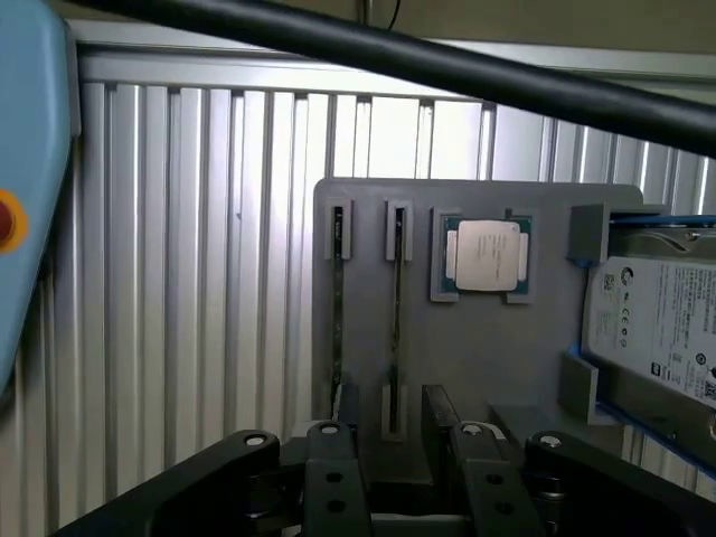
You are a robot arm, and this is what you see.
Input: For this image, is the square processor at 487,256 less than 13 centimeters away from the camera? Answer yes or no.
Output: No.
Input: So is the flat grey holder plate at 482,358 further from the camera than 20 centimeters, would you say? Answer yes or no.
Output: Yes.
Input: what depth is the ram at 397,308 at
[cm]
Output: 27.6
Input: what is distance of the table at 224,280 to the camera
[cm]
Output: 28.8
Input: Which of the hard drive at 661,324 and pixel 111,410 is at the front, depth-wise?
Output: hard drive at 661,324
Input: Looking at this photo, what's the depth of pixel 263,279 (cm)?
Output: 28.8
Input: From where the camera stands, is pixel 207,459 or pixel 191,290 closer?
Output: pixel 207,459
